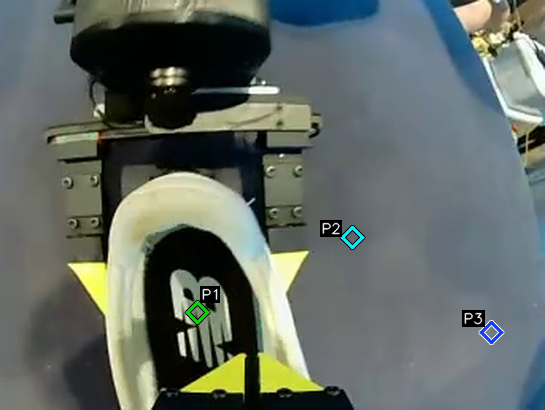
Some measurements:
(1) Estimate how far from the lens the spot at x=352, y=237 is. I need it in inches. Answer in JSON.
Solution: {"answer_in": 9.2}
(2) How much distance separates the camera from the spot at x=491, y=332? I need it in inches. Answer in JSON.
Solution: {"answer_in": 9.9}
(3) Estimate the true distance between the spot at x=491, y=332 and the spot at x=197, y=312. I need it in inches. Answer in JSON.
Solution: {"answer_in": 10.7}
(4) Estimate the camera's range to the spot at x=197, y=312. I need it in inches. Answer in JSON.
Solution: {"answer_in": 6.3}
